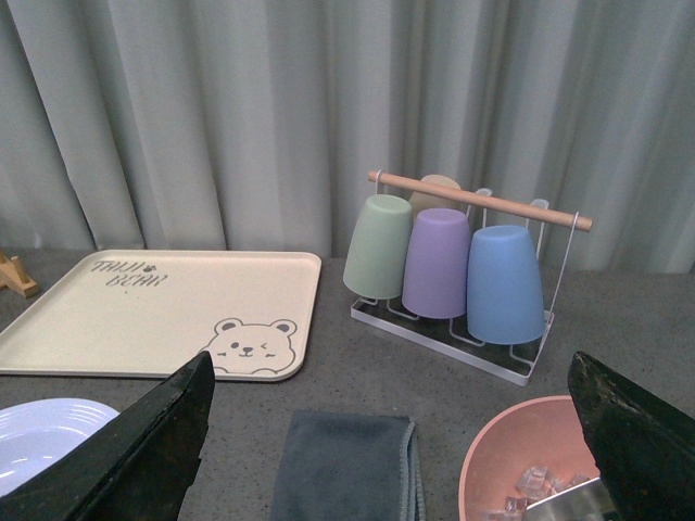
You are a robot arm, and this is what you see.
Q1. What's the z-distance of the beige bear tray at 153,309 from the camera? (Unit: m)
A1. roughly 0.590 metres

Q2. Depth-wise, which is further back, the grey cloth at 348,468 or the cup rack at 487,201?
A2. the cup rack

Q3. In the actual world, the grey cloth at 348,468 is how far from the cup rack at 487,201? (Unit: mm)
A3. roughly 304 millimetres

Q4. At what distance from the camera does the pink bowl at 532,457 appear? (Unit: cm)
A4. roughly 33.4 centimetres

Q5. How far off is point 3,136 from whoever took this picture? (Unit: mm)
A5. roughly 625 millimetres

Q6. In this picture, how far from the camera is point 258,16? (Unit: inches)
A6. roughly 20.7 inches

